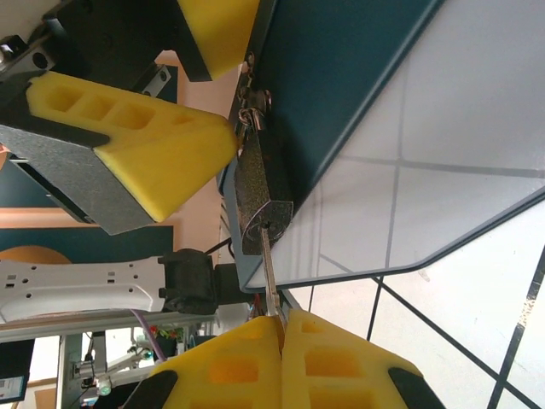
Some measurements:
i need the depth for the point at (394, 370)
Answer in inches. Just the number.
2.4
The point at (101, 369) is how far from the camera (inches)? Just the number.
36.8
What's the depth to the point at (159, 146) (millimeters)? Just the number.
98
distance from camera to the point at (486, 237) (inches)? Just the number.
7.0
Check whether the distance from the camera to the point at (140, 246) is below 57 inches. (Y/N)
Y
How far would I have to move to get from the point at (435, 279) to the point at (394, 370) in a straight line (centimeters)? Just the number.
16.9
